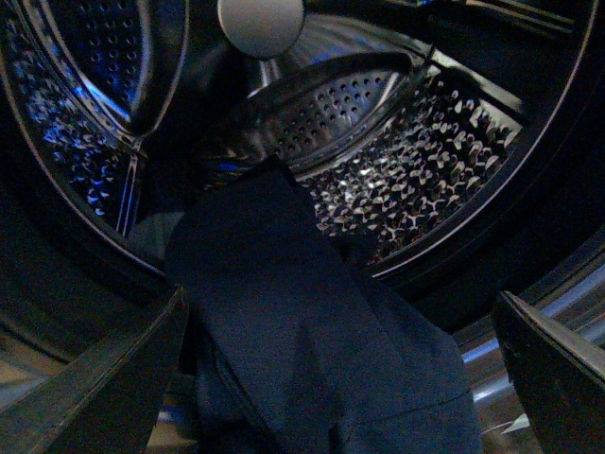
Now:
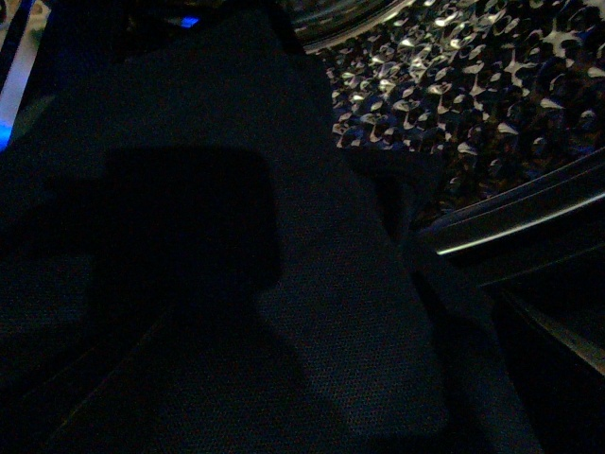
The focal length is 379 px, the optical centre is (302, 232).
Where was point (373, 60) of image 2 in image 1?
[341, 182]
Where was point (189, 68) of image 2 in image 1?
[249, 199]
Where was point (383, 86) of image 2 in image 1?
[349, 199]
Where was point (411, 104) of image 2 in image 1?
[367, 209]
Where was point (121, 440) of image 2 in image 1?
on the gripper
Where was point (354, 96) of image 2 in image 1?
[330, 206]
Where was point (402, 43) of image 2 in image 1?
[359, 171]
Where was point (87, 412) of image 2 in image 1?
on the gripper
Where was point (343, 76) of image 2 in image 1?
[322, 193]
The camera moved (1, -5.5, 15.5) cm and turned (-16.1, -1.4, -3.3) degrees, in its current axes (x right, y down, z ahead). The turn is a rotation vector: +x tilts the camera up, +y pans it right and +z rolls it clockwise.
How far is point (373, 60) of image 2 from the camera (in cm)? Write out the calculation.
Same point in image 1: (341, 182)
Lens distortion: small
Without the rotation = (341, 182) rotated by (16.1, 1.4, 3.3) degrees = (360, 69)
Shift in x = 360 - 373 = -13 px
Pixels from centre = 360 - 302 = 58 px
Depth = (focal length * move right - pixels from centre * move ahead) / shift = (379 * 1 - 58 * 15.5) / (-13) = (379 - 899) / (-13) = -520 / (-13) = 40.0 cm
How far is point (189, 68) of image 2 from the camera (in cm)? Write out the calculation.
Same point in image 1: (249, 199)
Lens distortion: small
Without the rotation = (249, 199) rotated by (16.1, 1.4, 3.3) degrees = (260, 83)
Shift in x = 260 - 189 = 71 px
Pixels from centre = 260 - 302 = -42 px
Depth = (focal length * move right - pixels from centre * move ahead) / shift = (379 * 1 - (-42) * 15.5) / 71 = (379 - (-651)) / 71 = 1030 / 71 = 14.5 cm
